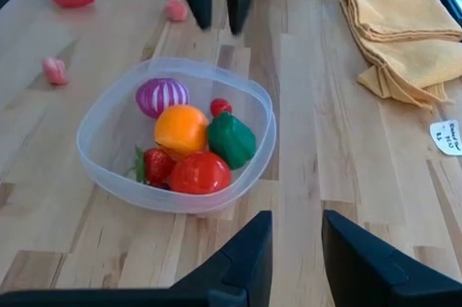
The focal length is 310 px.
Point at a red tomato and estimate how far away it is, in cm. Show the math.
Pixel: (199, 173)
Opposite edges: (171, 172), (231, 172)
Apparent size = 231 - 171 = 60 px
Real size: about 5.4 cm
Depth = focal length * real size / apparent size = 310 * 5.4 / 60 = 27.9 cm
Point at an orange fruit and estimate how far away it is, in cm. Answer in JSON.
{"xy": [181, 129], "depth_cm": 29.0}
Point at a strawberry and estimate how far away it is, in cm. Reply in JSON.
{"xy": [156, 164], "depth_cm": 29.3}
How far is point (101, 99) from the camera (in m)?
0.350
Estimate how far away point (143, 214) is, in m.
0.291
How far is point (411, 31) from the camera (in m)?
0.511
